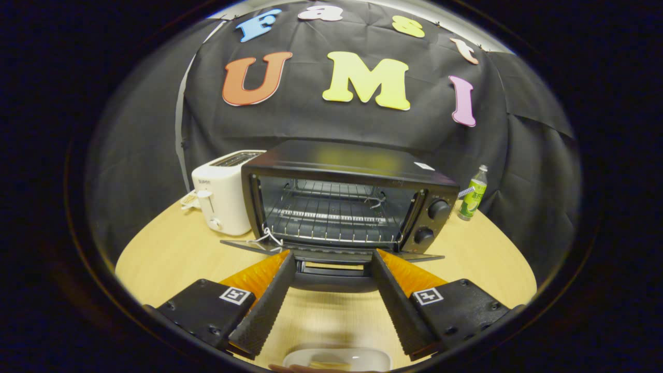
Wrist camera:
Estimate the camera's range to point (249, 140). Approx. 57.3 cm.
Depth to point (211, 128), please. Approx. 54.1 cm.
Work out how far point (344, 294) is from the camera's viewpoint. Approx. 22.4 cm.
